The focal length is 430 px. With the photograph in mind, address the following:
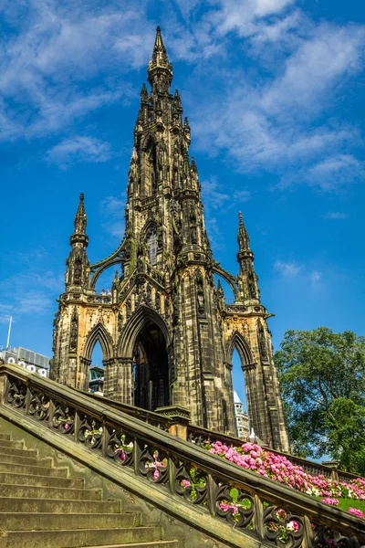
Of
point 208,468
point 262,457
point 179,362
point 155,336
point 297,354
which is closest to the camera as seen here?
point 208,468

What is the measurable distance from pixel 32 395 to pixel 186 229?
19.9 meters

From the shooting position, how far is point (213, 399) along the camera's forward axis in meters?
21.3

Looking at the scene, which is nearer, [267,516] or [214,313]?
[267,516]

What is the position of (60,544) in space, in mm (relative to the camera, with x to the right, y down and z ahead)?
(-1129, 2508, 3996)

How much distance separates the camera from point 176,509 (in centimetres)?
491

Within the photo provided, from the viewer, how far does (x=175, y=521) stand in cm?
487

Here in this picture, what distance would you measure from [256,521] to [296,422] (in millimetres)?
34872

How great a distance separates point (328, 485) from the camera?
49.0ft

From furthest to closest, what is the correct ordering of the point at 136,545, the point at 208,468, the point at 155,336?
the point at 155,336
the point at 208,468
the point at 136,545

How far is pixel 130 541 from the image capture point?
458cm

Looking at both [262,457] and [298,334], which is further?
[298,334]

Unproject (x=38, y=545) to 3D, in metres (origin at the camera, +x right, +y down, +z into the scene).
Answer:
(-1.28, 2.41, 3.83)

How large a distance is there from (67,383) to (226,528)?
21799 millimetres

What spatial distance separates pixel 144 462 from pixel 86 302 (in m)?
22.9

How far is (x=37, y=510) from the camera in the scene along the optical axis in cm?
454

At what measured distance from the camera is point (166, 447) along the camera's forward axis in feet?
17.8

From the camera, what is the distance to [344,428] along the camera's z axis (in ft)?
101

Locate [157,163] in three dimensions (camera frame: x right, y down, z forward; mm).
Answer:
(-2036, -8919, 34969)

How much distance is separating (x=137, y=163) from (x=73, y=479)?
32.9m

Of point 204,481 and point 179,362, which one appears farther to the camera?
point 179,362

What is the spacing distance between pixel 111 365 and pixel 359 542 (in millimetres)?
24266

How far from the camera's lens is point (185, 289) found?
24859mm
